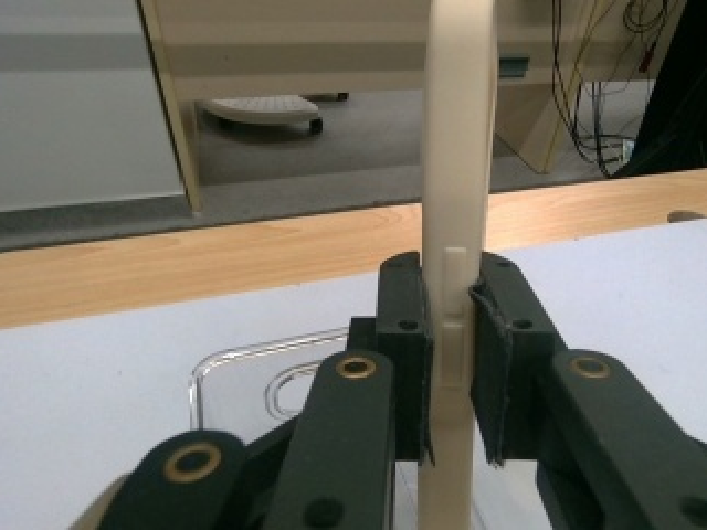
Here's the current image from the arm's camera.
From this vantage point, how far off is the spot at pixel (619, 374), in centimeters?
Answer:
7
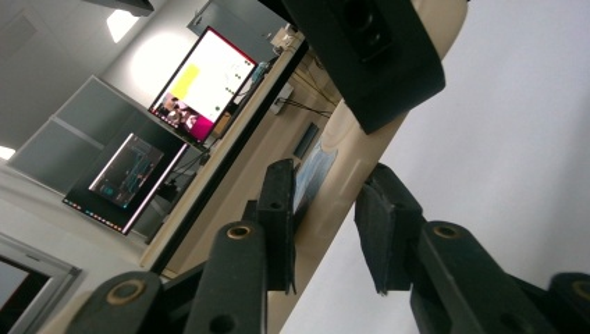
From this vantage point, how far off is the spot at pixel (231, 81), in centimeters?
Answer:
180
